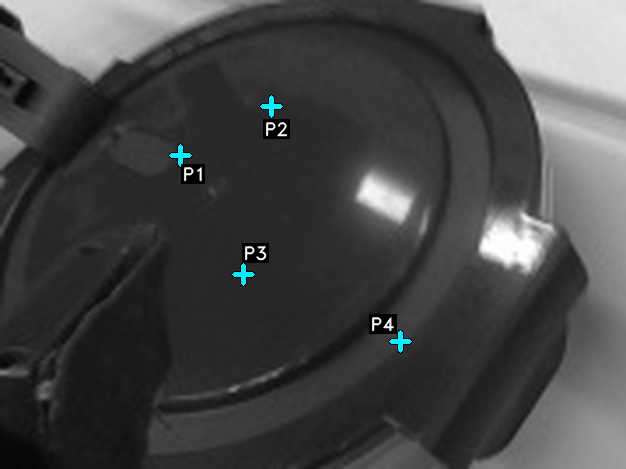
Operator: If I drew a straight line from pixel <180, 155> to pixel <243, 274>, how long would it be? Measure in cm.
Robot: 4.6
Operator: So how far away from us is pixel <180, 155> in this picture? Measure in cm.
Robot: 19.4
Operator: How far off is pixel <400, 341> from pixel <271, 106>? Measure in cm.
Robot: 7.9
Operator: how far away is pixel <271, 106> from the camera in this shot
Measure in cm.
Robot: 19.4
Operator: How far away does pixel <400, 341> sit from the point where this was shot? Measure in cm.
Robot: 14.2
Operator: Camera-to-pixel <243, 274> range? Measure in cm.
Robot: 16.3
